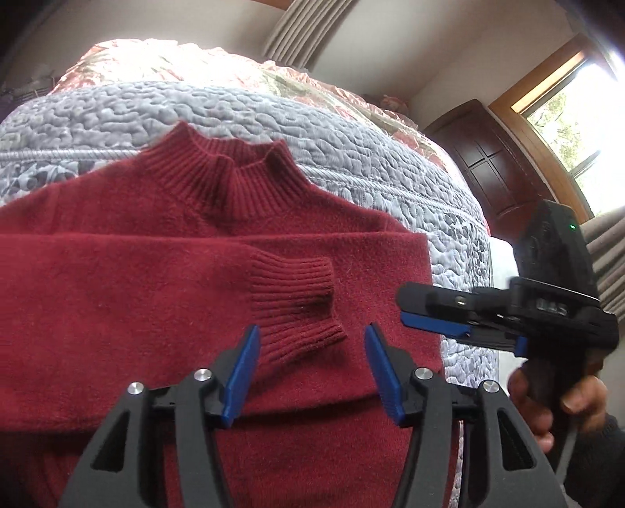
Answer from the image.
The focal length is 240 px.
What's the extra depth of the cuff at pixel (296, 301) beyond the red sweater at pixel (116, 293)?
2.4 inches
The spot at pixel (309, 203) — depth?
8.9 inches
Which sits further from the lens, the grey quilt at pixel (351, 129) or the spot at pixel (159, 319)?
The grey quilt at pixel (351, 129)
